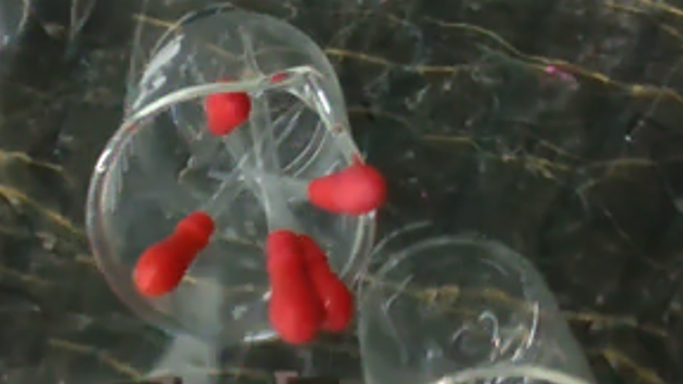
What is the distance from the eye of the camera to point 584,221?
0.438 meters

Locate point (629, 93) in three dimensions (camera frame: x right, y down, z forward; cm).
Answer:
(10.9, -3.8, 41.8)

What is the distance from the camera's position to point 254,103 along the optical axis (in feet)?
1.115

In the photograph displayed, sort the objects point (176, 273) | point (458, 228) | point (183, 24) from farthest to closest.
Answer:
point (458, 228) > point (183, 24) > point (176, 273)

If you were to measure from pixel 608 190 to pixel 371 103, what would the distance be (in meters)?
0.100

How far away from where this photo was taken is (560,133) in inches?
16.65

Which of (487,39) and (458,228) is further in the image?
(458,228)

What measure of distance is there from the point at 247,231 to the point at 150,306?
0.045 m

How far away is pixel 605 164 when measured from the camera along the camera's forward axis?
429 mm

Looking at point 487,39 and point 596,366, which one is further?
point 596,366

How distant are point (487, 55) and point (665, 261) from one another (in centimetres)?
11.4

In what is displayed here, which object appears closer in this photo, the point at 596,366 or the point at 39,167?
the point at 39,167

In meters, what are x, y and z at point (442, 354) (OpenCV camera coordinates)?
(0.041, 0.067, 0.457)

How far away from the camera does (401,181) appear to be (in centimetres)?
42.7

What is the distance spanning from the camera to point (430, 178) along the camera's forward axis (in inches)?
16.83

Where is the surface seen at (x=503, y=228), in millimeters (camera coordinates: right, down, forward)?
(64, 14, 438)

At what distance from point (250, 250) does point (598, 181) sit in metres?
0.154

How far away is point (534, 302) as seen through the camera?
0.444m

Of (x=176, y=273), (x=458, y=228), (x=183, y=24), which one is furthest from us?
(x=458, y=228)

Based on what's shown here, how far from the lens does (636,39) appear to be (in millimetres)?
410

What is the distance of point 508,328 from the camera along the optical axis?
0.451 m

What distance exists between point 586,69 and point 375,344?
0.137 m

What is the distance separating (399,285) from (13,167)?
163 millimetres
